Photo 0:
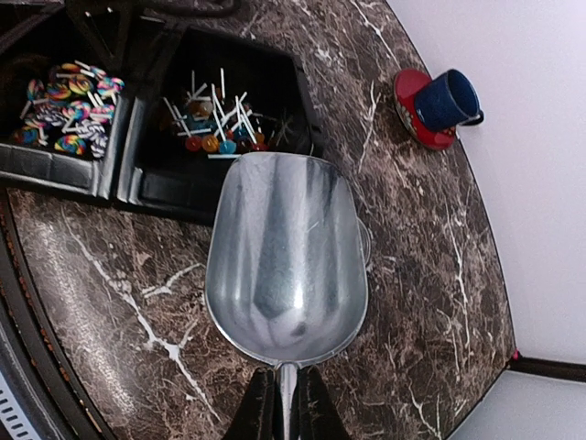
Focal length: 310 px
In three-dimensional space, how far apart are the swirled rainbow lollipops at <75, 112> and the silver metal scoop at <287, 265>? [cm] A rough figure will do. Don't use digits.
Twenty-two centimetres.

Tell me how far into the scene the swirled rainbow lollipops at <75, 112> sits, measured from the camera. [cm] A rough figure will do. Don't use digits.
Twenty-one centimetres.

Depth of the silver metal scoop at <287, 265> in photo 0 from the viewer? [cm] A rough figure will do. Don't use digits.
Fourteen centimetres.

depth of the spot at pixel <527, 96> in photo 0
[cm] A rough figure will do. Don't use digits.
Forty centimetres.

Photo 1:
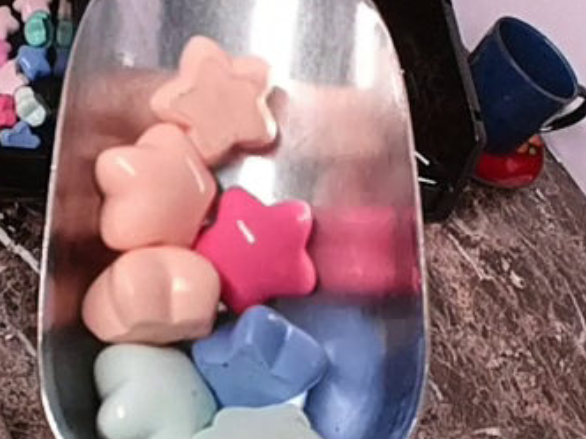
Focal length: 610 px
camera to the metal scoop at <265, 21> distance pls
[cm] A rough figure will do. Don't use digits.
Ten centimetres.

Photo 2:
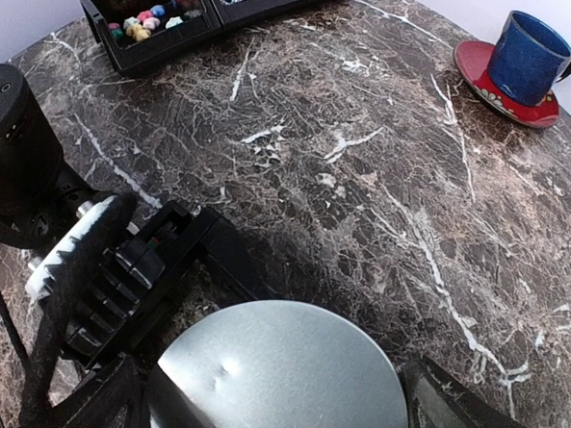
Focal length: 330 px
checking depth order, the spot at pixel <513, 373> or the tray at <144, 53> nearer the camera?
The spot at pixel <513, 373>.

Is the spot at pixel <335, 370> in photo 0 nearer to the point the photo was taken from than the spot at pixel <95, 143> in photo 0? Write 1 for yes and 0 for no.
0

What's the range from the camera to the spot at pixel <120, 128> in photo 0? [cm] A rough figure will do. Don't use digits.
Sixteen centimetres.

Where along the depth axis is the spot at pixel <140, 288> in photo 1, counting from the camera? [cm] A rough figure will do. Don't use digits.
Eight centimetres.

